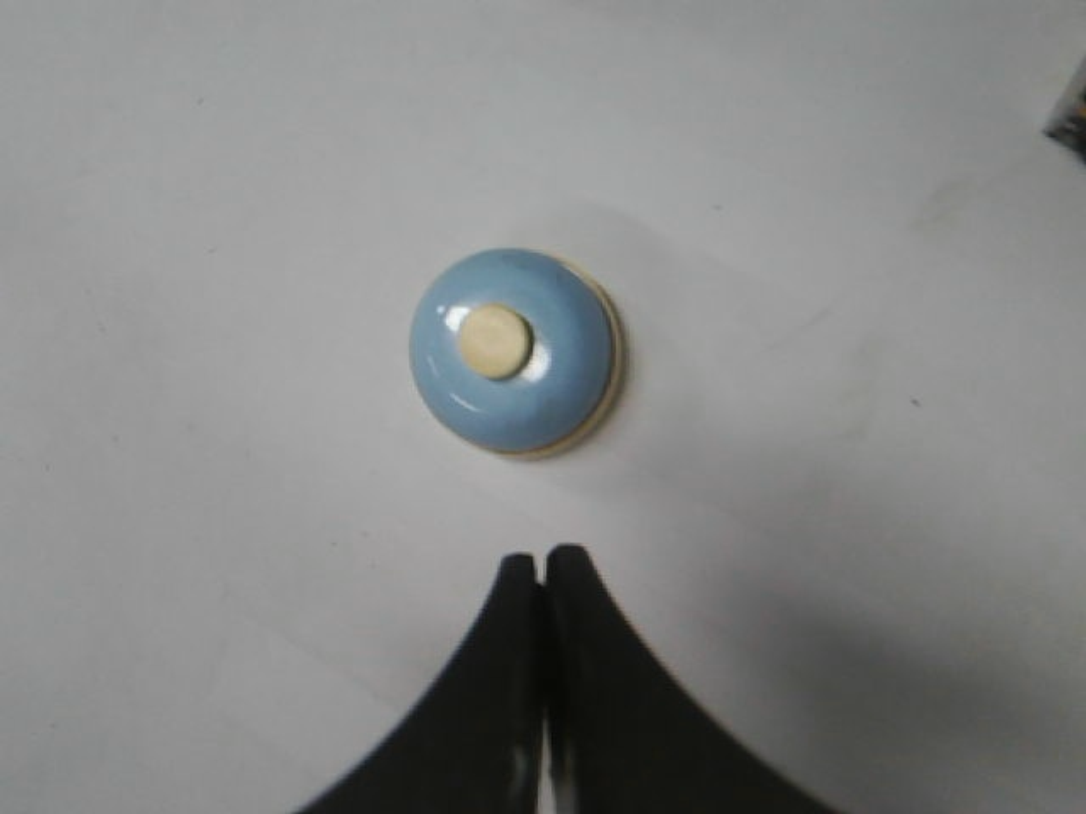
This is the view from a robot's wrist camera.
[request] Tell me how far into the scene the bell at <513, 355> sits, measured from the camera. Give it in inches. A rough figure will do. Leave out the unit.
[reply] 9
